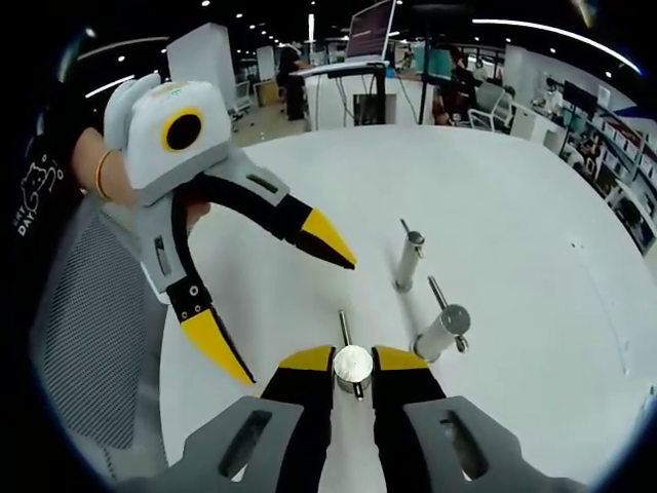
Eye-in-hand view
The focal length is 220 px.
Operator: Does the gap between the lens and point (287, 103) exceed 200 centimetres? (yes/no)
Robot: yes
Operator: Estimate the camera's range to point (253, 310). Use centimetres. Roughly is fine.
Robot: about 19 centimetres
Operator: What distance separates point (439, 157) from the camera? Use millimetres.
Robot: about 369 millimetres
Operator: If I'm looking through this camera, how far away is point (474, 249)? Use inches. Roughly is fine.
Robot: about 9 inches
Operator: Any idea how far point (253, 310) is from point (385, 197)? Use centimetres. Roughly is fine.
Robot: about 21 centimetres
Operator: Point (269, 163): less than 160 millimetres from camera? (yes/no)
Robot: no
